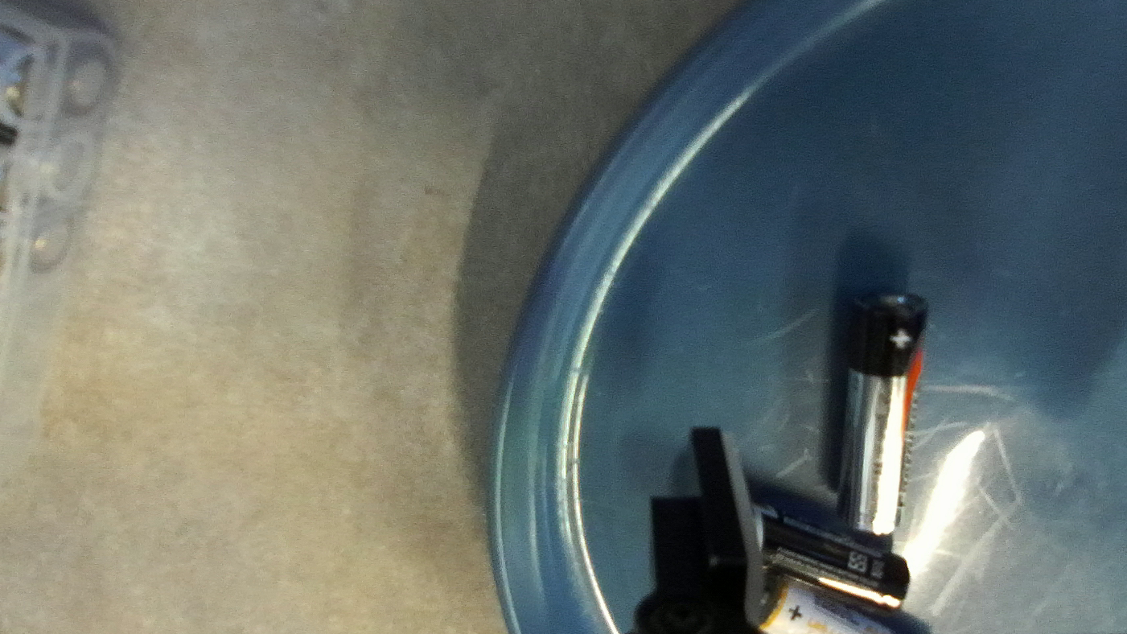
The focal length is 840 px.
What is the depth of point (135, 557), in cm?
20.2
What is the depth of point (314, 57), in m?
0.156
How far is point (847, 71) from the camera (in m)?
0.154
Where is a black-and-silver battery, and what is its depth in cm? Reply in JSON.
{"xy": [887, 315], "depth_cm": 16.3}
